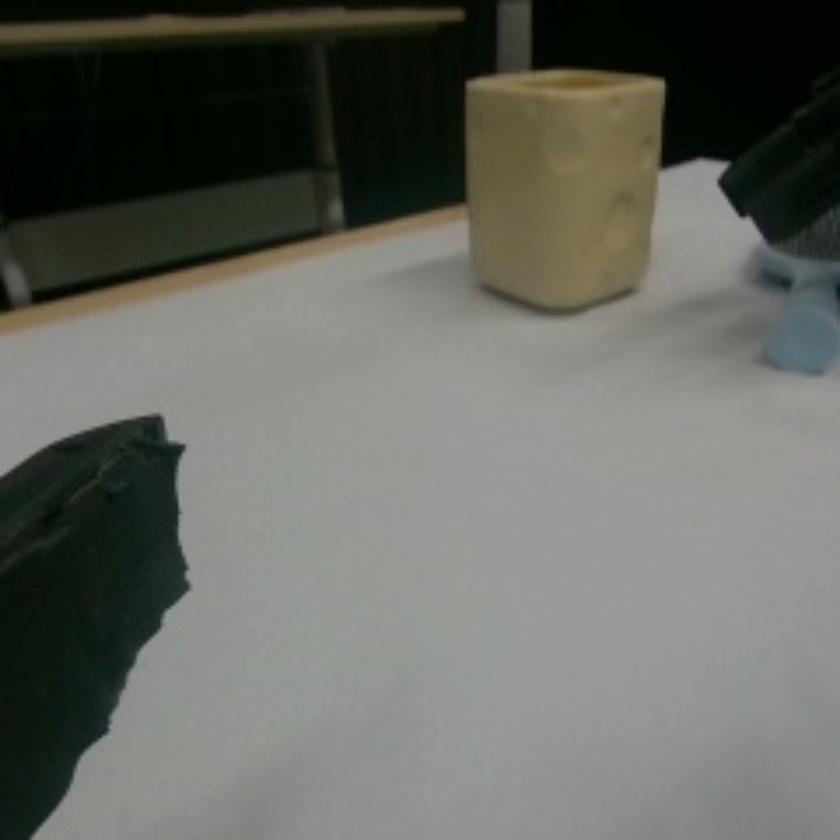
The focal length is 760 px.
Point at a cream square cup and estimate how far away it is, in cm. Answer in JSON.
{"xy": [565, 127], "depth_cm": 35.8}
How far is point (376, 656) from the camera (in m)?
0.201
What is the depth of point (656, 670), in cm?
19.5
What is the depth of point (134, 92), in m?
1.767
